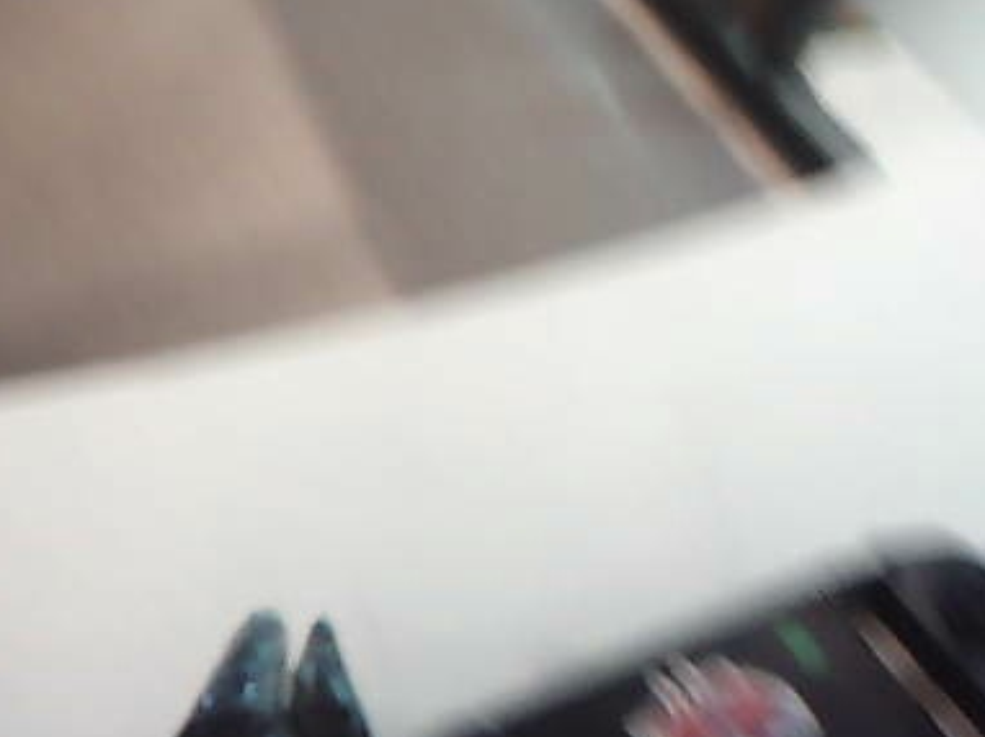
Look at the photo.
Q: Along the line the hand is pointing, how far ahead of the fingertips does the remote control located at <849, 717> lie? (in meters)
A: 0.155
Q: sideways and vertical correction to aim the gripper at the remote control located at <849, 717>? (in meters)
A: 0.133 to the right, 0.208 down
